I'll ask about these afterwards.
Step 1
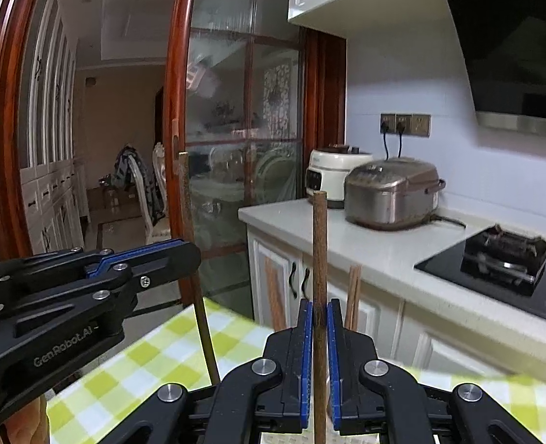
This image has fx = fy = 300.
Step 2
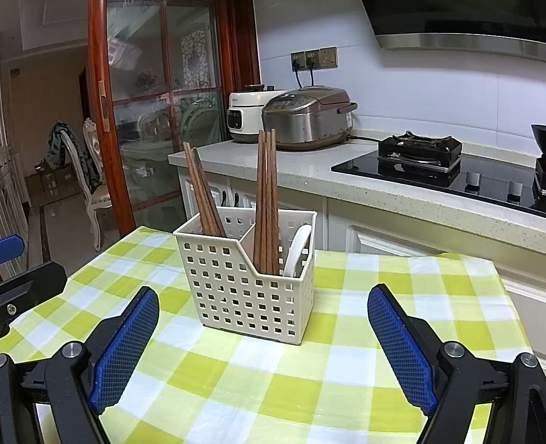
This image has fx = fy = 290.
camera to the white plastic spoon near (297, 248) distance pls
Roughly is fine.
1 foot
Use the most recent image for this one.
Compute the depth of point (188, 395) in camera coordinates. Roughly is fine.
1 foot
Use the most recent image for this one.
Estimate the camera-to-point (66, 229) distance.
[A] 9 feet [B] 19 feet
A
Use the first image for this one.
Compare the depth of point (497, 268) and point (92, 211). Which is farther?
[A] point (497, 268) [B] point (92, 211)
B
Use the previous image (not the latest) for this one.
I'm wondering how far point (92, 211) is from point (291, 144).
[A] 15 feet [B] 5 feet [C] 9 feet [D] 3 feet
A
